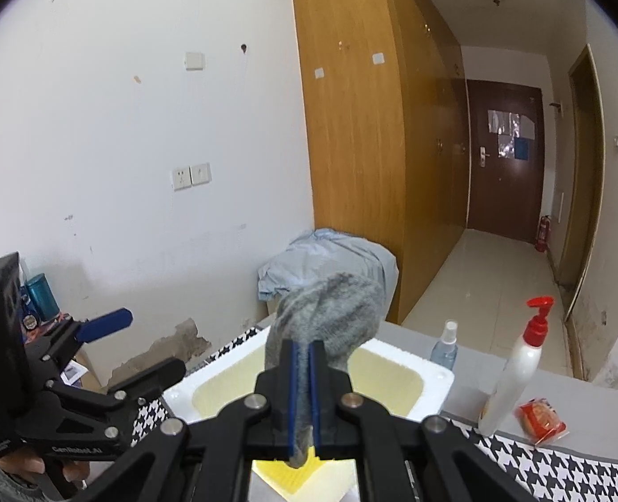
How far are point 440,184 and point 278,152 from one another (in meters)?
1.19

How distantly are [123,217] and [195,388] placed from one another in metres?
0.92

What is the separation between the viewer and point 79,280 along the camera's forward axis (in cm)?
72.7

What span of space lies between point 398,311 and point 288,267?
0.71 meters

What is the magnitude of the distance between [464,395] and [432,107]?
1.75 metres

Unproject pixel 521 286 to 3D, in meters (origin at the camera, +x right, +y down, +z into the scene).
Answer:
(1.894, 0.257, 1.859)

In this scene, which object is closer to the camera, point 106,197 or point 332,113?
point 106,197

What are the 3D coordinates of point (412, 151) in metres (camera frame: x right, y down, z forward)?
(0.529, -0.520, 1.264)

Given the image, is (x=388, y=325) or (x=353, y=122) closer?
(x=388, y=325)

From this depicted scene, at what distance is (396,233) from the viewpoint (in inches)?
54.08

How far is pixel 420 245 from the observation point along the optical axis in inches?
63.24

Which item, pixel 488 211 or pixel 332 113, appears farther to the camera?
pixel 488 211

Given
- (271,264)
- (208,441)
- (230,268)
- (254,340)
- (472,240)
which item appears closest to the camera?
(208,441)

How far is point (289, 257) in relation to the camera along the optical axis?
144.1 cm

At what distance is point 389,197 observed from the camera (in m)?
1.33

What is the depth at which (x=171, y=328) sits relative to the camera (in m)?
1.07

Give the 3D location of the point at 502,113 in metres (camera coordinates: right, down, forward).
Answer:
(2.402, -1.784, 2.443)

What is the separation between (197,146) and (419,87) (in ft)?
4.01

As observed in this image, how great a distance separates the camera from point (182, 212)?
1035 millimetres

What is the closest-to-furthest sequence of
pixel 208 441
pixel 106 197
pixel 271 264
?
1. pixel 208 441
2. pixel 106 197
3. pixel 271 264

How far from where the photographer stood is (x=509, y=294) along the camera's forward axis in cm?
178.6

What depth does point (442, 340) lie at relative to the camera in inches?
11.77

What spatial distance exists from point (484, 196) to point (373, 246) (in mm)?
2629
